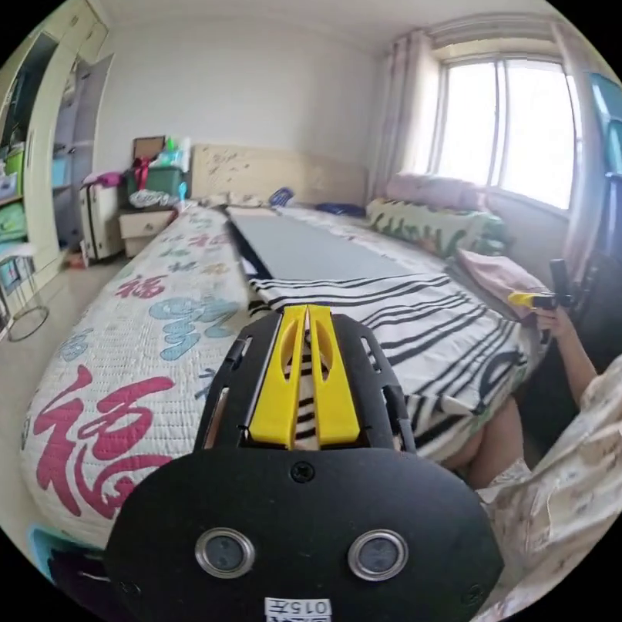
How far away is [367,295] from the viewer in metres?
0.65

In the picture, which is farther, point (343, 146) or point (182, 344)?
point (343, 146)

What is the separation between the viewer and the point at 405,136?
6.785 ft

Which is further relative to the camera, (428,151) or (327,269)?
(428,151)

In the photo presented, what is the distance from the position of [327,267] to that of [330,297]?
23.3cm

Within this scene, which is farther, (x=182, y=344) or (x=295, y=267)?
(x=295, y=267)

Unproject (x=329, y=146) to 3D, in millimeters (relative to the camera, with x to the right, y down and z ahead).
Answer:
(286, -2488, 2719)

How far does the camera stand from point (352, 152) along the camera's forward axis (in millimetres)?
2872

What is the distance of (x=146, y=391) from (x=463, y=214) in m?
1.94

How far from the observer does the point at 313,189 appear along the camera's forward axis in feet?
9.65

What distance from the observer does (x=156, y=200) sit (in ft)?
5.81

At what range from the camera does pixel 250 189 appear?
259.0cm

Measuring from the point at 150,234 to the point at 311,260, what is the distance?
201.6 centimetres

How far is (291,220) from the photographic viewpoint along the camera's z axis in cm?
176.4

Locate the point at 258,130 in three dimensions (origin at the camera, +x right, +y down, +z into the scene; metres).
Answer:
(-0.714, -2.442, 2.273)

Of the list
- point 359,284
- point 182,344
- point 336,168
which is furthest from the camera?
point 336,168

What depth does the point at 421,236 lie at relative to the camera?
155.9cm

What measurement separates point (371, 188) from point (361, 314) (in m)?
3.12

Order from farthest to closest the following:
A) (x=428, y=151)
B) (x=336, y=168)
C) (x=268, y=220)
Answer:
(x=336, y=168) > (x=428, y=151) > (x=268, y=220)

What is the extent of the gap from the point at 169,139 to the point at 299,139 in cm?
178.6

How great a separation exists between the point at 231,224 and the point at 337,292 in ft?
3.63

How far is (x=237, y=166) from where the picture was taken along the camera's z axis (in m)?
2.40

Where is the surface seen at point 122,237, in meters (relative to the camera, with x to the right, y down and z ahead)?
(-2.008, -0.770, 1.697)
